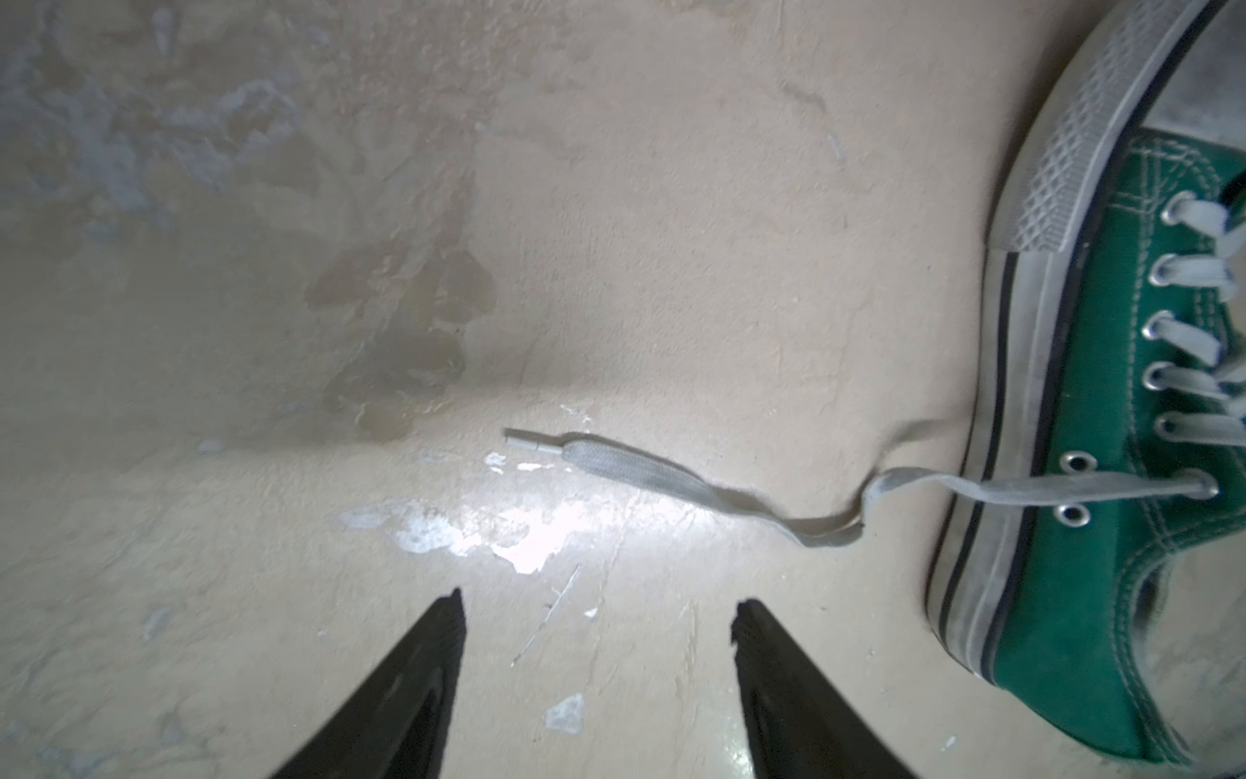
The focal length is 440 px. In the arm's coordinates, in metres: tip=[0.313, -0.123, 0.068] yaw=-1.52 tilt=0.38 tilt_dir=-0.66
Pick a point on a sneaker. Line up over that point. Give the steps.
Sneaker: at (1100, 480)
Spot straight below the gripper: (553, 505)
Gap right in the image: about 0.182 m
Gap up in the image: about 0.008 m
Image right, in the arm's axes = (cos(yaw), sin(yaw)) = (cos(-1.52), sin(-1.52)) = (0.051, -0.999)
Image up, in the arm's axes = (-sin(yaw), cos(yaw)) = (0.999, 0.051)
Move = gap right * image right + gap up * image up = 0.182 * (0.051, -0.999) + 0.008 * (0.999, 0.051) = (0.017, -0.181) m
New position = tip + move = (0.313, -0.123) + (0.017, -0.181) = (0.330, -0.304) m
Length of the move = sqrt(0.017^2 + (-0.181)^2) = 0.182 m
Lined up before the move (within 0.02 m)? 0.182 >= 0.02, so no
